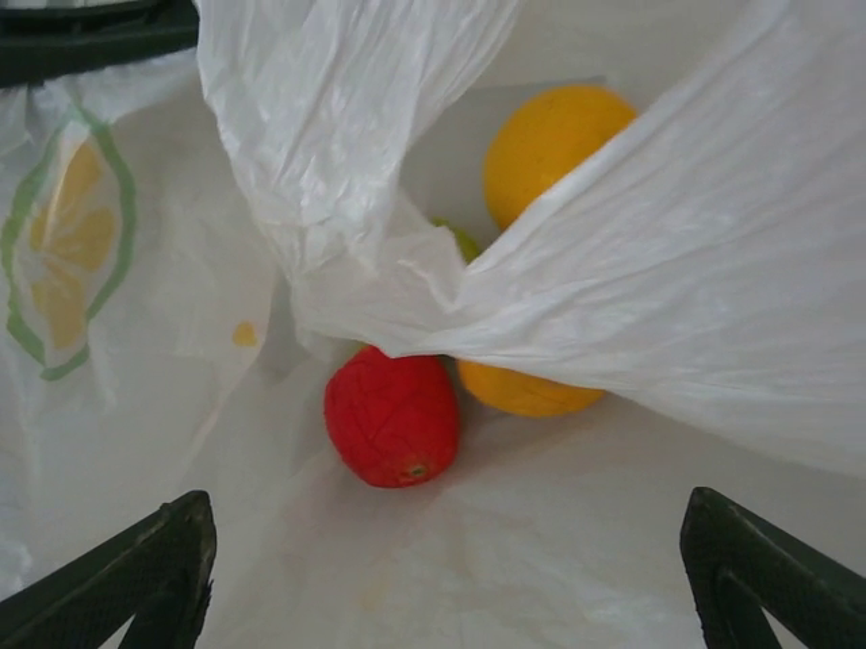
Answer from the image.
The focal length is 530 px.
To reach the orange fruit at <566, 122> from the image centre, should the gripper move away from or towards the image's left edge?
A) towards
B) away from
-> B)
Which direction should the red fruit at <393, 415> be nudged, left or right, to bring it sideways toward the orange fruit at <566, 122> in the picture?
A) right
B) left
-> A)
